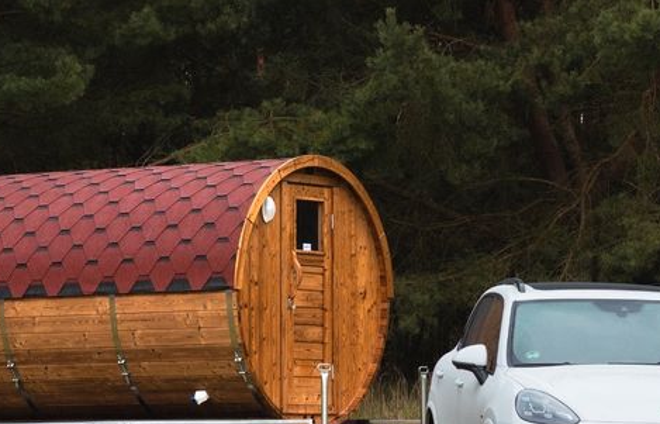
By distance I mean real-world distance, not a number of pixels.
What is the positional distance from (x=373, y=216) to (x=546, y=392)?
6.40m

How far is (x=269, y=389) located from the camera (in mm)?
17824

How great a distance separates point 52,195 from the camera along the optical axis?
1907 cm

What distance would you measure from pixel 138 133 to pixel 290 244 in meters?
22.3

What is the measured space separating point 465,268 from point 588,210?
7.84ft

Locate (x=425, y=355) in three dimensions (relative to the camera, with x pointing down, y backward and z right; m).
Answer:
(2.94, -41.93, 1.96)

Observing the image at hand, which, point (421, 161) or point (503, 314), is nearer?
point (503, 314)

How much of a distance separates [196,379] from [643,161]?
59.7ft

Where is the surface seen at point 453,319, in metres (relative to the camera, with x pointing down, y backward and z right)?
(1.98, -37.96, 2.30)

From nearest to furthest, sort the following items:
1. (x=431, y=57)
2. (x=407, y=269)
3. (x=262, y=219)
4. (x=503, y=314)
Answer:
(x=503, y=314), (x=262, y=219), (x=431, y=57), (x=407, y=269)

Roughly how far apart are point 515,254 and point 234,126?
5.39 meters

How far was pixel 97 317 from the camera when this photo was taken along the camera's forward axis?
1792 centimetres

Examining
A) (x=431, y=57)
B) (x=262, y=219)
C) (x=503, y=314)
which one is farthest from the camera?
(x=431, y=57)

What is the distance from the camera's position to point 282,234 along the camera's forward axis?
1844 centimetres

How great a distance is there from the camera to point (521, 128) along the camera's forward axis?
3554 centimetres

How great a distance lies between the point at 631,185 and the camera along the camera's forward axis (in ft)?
115

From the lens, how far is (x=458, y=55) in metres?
36.4

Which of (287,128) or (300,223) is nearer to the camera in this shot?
(300,223)

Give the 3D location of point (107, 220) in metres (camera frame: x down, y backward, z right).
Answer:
(0.08, -18.39, -2.00)

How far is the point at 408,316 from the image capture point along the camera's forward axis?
34.4m

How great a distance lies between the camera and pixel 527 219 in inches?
1482

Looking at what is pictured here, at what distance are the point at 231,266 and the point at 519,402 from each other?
4583 mm
